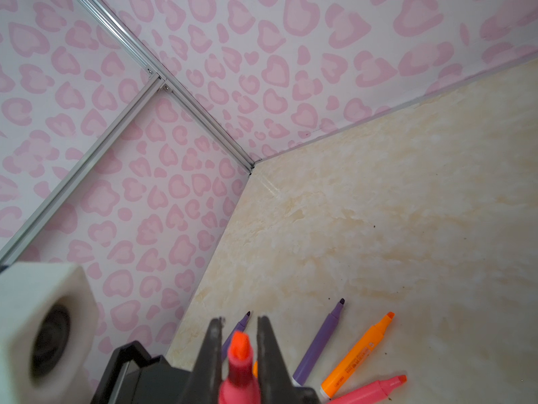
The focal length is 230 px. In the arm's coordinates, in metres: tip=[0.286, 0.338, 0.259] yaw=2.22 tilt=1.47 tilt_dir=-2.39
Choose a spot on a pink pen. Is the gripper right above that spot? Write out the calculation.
Pink pen: pixel (239, 383)
Spot straight below the gripper: below the picture
Error right in the picture ~ 0.007 m
Error up in the picture ~ -0.019 m (as if seen from straight overhead; perspective puts the point's pixel above the landing spot)
Picture right, in the arm's axes = (cos(yaw), sin(yaw)) = (cos(2.22), sin(2.22)) = (-0.605, 0.797)
Picture up, in the arm's axes = (-sin(yaw), cos(yaw)) = (-0.797, -0.605)
Move = error right * picture right + error up * picture up = 0.007 * (-0.605, 0.797) + (-0.019) * (-0.797, -0.605) = (0.011, 0.017) m
New position = tip + move = (0.286, 0.338) + (0.011, 0.017) = (0.297, 0.355) m
Distance to move = sqrt(0.011**2 + 0.017**2) = 0.02025 m
Lined up (within 0.02 m)? 0.02025 >= 0.02, so no
